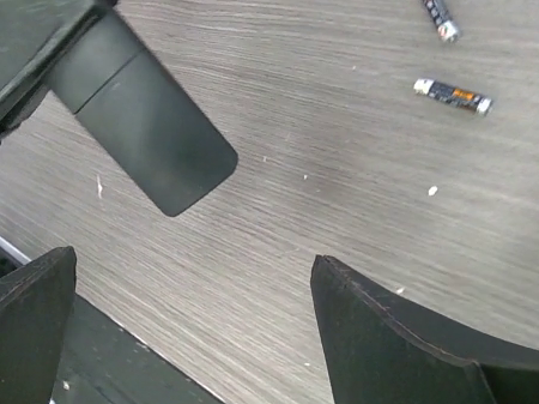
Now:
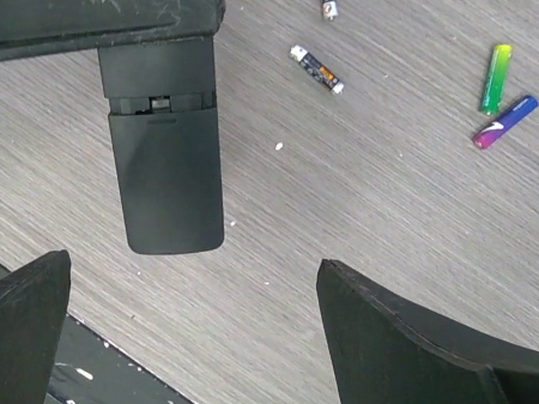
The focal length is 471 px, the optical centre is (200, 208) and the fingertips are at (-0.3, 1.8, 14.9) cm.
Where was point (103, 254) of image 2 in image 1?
[268, 348]
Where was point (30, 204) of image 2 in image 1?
[196, 305]
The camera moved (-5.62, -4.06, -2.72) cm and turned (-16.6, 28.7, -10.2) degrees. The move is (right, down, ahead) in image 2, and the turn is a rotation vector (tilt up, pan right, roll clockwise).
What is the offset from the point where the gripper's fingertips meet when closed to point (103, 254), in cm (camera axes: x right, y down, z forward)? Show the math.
Same point in image 1: (268, 348)
Lens distortion: small
With the camera's turn undone = (268, 348) rotated by (16.6, -28.7, 10.2) degrees = (11, 198)
Disparity in x = 11 - 103 = -92 px
Pixels from centre = 11 - 200 = -189 px
Depth = (focal length * move right - pixels from centre * move ahead) / disparity = (471 * (-5.62) - (-189) * (-2.72)) / (-92) = (-2647.02 - 514.08) / (-92) = -3161.1 / (-92) = 34.4 cm
Right of the camera = (x - centre x) * depth / focal length = (103 - 200) * 34.4 / 471 = -7.1 cm
Down from the camera = (y - centre y) * depth / focal length = (254 - 208) * 34.4 / 471 = 3.4 cm
Offset = (right, down, depth) - fingertips = (-7.1, 3.4, 34.4) - (-0.3, 1.8, 14.9) = (-6.8, 1.6, 19.5) cm
Would closing now pinch that exact spot? no
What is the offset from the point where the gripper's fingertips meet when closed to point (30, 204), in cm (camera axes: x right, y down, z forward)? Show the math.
Same point in image 1: (196, 305)
Lens distortion: small
With the camera's turn undone = (196, 305) rotated by (16.6, -28.7, 10.2) degrees = (-69, 143)
Disparity in x = -69 - 30 = -99 px
Pixels from centre = -69 - 200 = -269 px
Depth = (focal length * move right - pixels from centre * move ahead) / disparity = (471 * (-5.62) - (-269) * (-2.72)) / (-99) = (-2647.02 - 731.68) / (-99) = -3378.7 / (-99) = 34.1 cm
Right of the camera = (x - centre x) * depth / focal length = (30 - 200) * 34.1 / 471 = -12.3 cm
Down from the camera = (y - centre y) * depth / focal length = (204 - 208) * 34.1 / 471 = -0.3 cm
Offset = (right, down, depth) - fingertips = (-12.3, -0.3, 34.1) - (-0.3, 1.8, 14.9) = (-12.0, -2.1, 19.2) cm
Would closing now pinch that exact spot? no
